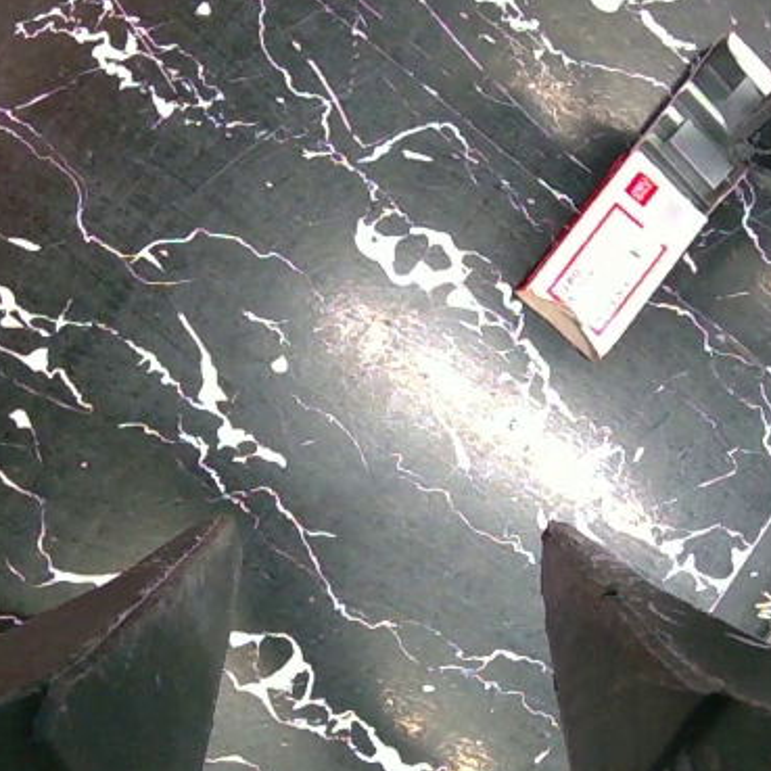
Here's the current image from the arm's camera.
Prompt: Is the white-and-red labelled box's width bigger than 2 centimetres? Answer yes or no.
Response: yes

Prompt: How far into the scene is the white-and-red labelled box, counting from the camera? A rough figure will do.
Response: 30 centimetres

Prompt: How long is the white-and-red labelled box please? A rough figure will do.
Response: 7 centimetres

